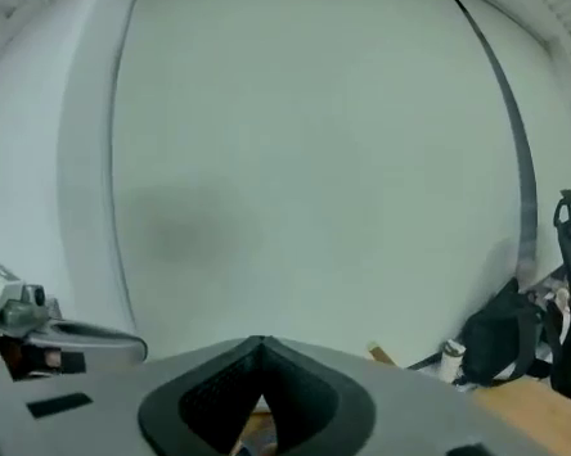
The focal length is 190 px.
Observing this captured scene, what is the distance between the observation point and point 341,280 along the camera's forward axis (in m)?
0.543

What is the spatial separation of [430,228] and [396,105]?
41.0 cm

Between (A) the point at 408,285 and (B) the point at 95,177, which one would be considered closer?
(B) the point at 95,177

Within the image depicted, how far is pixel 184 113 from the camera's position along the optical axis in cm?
48.8

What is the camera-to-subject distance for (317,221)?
20.99 inches

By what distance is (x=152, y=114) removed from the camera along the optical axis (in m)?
0.477

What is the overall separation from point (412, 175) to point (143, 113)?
86.4cm

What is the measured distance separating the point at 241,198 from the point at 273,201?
8.6cm

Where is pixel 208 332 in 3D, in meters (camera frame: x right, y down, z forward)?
(-0.220, 0.304, 0.490)

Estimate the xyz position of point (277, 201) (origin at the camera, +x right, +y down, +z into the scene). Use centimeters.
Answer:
(-2.2, -7.3, 52.0)

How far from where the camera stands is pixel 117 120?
463 millimetres

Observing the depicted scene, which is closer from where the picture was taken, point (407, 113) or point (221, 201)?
point (221, 201)

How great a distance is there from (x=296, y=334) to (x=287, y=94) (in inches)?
27.83

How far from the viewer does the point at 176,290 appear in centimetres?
48.0

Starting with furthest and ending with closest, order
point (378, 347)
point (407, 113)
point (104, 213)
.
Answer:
point (407, 113), point (104, 213), point (378, 347)

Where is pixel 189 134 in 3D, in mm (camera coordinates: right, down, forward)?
(-267, -275, 491)

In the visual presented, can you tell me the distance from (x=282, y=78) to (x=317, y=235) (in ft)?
1.572

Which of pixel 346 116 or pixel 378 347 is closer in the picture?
pixel 378 347

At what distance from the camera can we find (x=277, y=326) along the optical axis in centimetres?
51.8

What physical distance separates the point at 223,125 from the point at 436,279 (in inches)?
33.31

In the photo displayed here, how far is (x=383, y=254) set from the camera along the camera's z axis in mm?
559

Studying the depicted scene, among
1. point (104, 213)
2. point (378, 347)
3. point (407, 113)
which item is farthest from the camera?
point (407, 113)

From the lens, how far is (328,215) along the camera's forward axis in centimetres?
53.7
